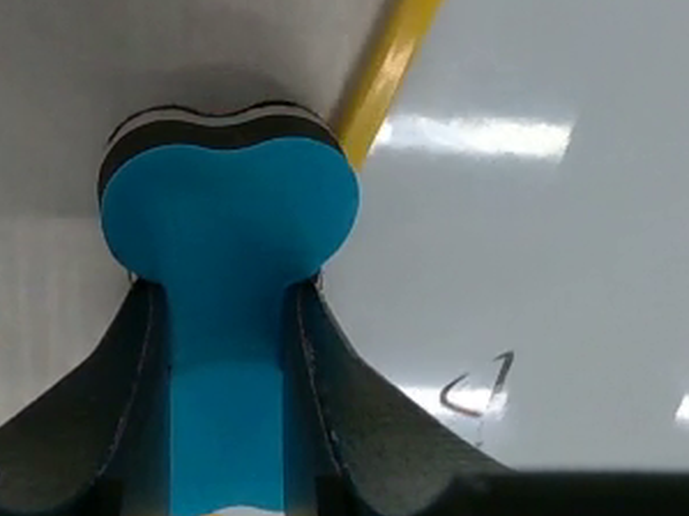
Is it the surface at column 565, row 95 or the surface at column 284, row 272 that's closer to the camera?
=> the surface at column 284, row 272
Distance of the surface at column 210, row 222 from the lens? No need to be exact.
=> 5 inches
Checking: how far is the surface at column 284, row 272 from the surface at column 49, row 111? No need to be exact.
=> 2 inches
The surface at column 565, row 95 is how far from the surface at column 210, row 222? No need to be exact.
=> 3 inches
